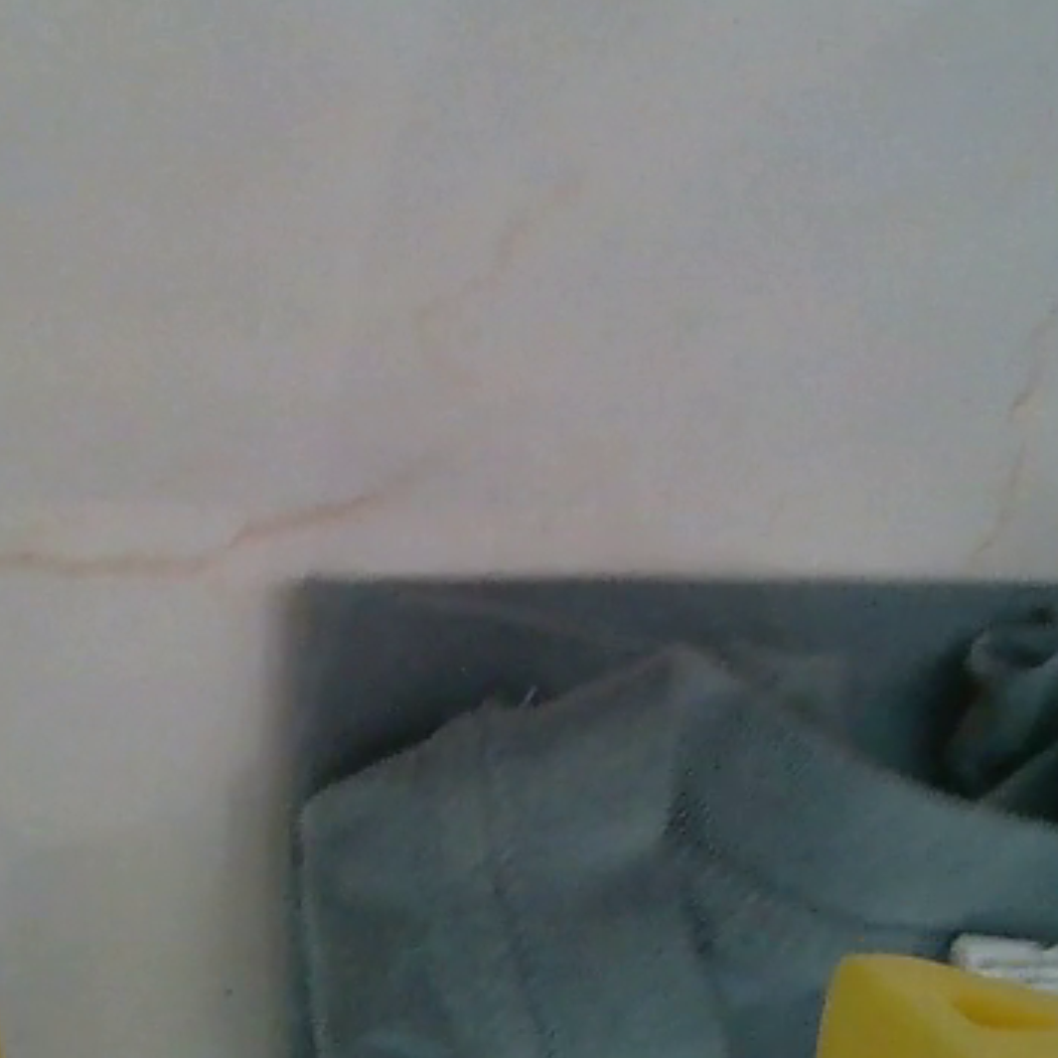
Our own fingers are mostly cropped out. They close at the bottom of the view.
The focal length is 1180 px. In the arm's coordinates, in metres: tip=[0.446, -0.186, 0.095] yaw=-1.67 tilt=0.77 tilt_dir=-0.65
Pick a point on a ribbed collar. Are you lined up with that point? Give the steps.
Ribbed collar: pixel (746, 824)
Where the gripper would land if it went straight down: (165, 934)
Gap right in the image ≈ 0.070 m
Gap up in the image ≈ 0.014 m
Image right, in the arm's axes = (cos(yaw), sin(yaw)) = (cos(-1.67), sin(-1.67)) = (-0.099, -0.995)
Image up, in the arm's axes = (-sin(yaw), cos(yaw)) = (0.995, -0.099)
Move = gap right × image right + gap up × image up = 0.070 × (-0.099, -0.995) + 0.014 × (0.995, -0.099) = (0.007, -0.071) m
Goal = tip + move = (0.446, -0.186) + (0.007, -0.071) = (0.453, -0.257) m
Distance to move = √(0.007² + (-0.071)²) = 0.071 m
Lined up (within 0.02 m)? 0.071 ≥ 0.02, so no
